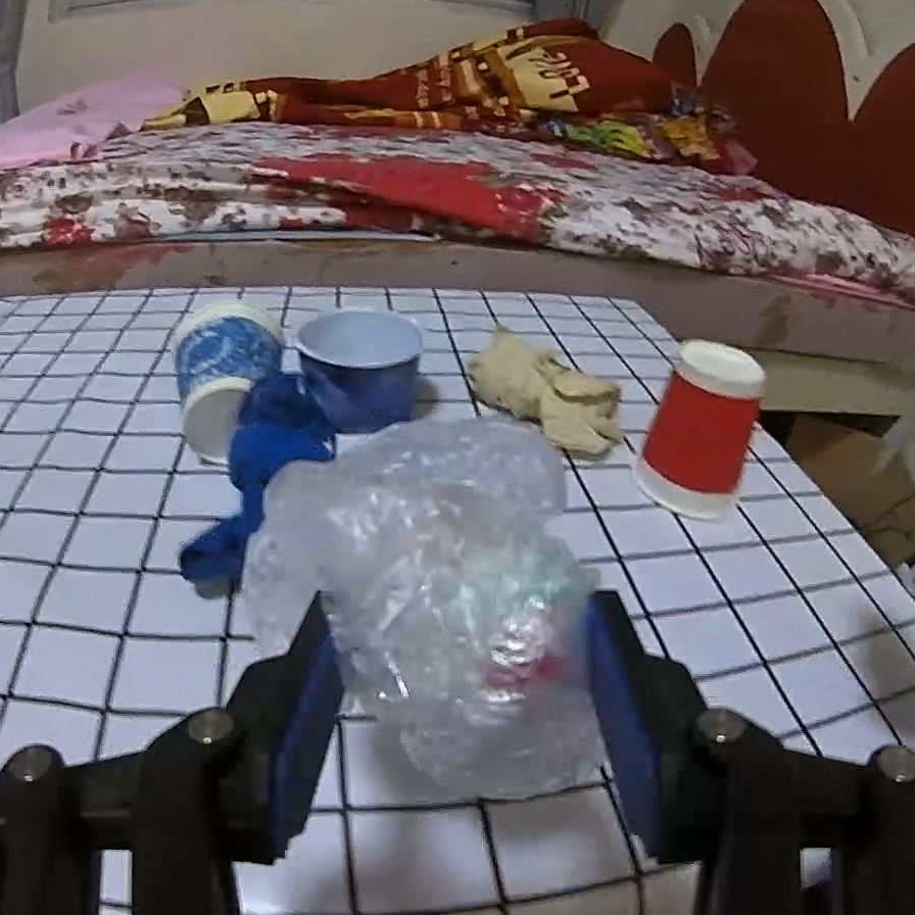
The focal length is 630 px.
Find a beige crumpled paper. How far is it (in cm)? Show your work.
Position in the image: (546, 386)
Endpoints: (470, 357), (619, 433)
Apparent span = √((619 − 470)² + (433 − 357)²) = 167 px
Real span ≈ 10.7 cm
Distance from the camera = focal length × real span ÷ apparent span = 630 × 10.7 ÷ 167 = 40.4 cm
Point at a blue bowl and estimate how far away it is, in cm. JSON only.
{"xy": [358, 367], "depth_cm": 34.1}
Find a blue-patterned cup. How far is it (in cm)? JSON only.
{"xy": [221, 378], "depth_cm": 30.9}
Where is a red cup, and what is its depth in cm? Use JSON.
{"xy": [702, 427], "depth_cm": 31.4}
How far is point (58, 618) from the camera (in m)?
0.224
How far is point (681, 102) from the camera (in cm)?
135.4
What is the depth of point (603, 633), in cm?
10.2
